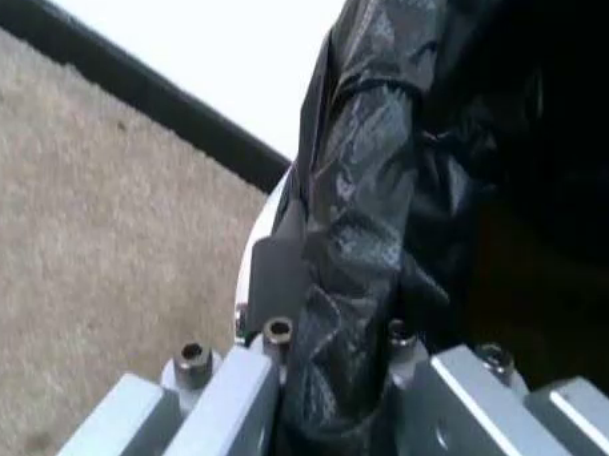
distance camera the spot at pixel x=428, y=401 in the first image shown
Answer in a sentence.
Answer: I'd say 8.5 centimeters.
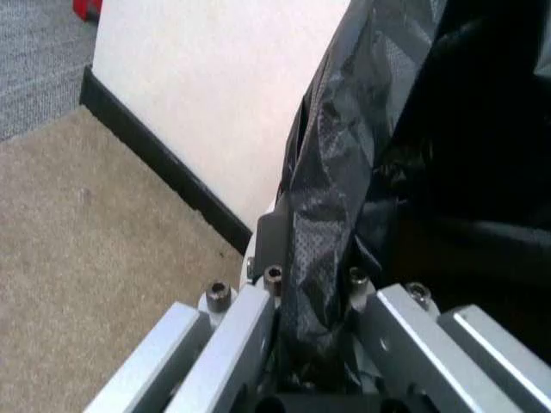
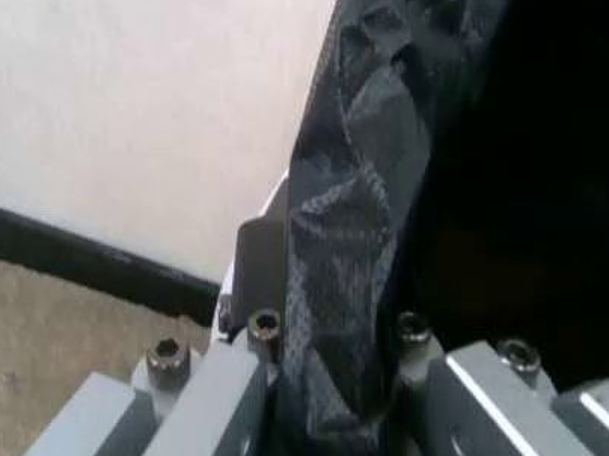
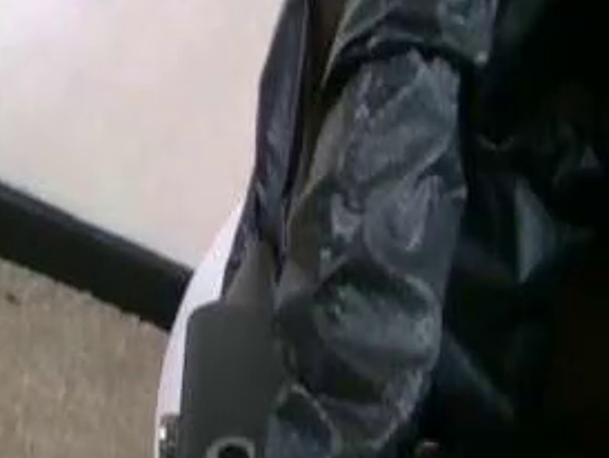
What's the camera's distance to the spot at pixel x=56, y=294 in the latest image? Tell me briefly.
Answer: 56.4 centimeters or so.
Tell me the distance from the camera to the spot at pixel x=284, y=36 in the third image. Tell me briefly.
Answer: Close to 42.8 centimeters.
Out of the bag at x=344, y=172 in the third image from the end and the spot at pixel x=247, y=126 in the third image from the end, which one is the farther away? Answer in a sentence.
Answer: It's the spot at pixel x=247, y=126 in the third image from the end.
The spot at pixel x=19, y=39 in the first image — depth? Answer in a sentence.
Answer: I'd say 47.1 centimeters.
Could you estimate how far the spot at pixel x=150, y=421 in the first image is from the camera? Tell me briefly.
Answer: 7.5 centimeters or so.
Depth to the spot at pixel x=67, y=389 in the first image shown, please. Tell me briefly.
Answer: Estimated at 35.1 centimeters.
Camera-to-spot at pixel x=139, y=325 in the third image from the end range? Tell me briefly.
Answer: Approximately 39.8 centimeters.
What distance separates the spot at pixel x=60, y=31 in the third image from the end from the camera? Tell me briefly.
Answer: Roughly 58.2 centimeters.
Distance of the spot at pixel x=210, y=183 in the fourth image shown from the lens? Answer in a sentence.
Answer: The spot at pixel x=210, y=183 in the fourth image shown sits about 55.0 centimeters away.
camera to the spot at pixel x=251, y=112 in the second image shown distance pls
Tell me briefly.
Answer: Looks like 44.8 centimeters.
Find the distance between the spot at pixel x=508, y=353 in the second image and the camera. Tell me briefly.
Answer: Around 6.9 centimeters.
